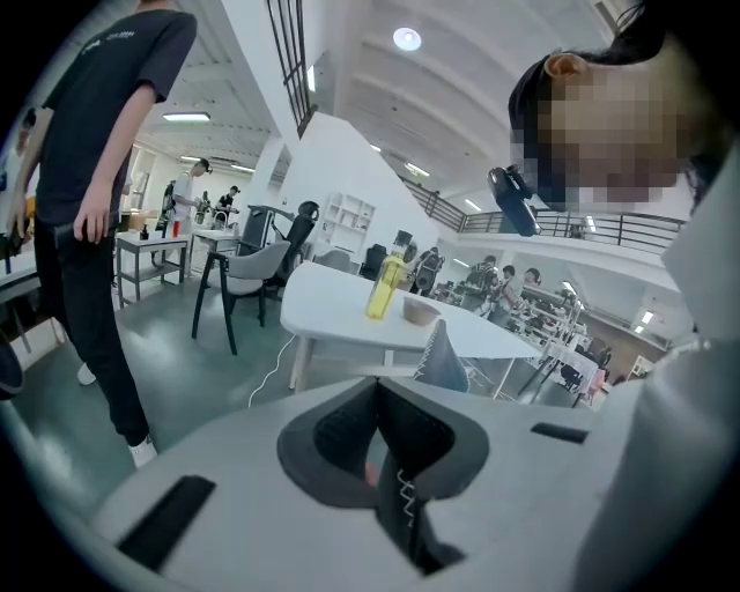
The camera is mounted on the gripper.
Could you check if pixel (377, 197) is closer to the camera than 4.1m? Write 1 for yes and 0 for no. 1
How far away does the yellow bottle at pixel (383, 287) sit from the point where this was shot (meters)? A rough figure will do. It's roughly 0.4m from the lens.
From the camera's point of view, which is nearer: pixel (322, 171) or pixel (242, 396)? Pixel (242, 396) is in front.
